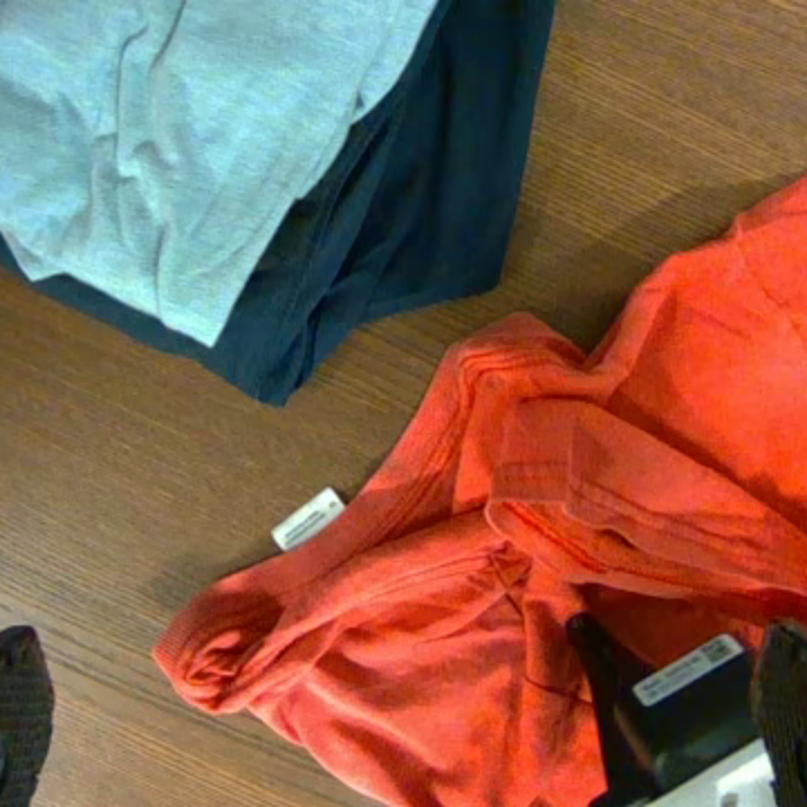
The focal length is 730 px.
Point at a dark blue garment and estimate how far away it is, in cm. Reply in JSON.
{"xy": [388, 245], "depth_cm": 28.5}
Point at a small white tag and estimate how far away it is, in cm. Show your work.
Location: (323, 507)
Opposite edges: (279, 543), (338, 498)
Size in pixels = sqrt((338 - 279)^2 + (543 - 498)^2) = 74 px
Physical size: about 3.2 cm
Depth = focal length * physical size / size in pixels = 730 * 3.2 / 74 = 31.6 cm
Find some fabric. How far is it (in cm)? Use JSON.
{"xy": [128, 144], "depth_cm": 23.8}
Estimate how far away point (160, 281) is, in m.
0.24
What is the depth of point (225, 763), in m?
0.32
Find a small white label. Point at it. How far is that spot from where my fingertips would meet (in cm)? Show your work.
Where the fingertips would meet: at (402, 663), depth: about 9.5 cm
Small white label: at (722, 648), depth: about 19.4 cm
Ahead = object depth - fingertip depth = 19.4 - 9.5 = 9.9 cm
Right of the fingertips: about 8.5 cm
Down from the fingertips: about 3.2 cm
Total distance = sqrt(ahead^2 + right^2 + down^2) = sqrt(9.9^2 + 8.5^2 + 3.2^2) = 13.4 cm
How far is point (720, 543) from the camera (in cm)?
27.4
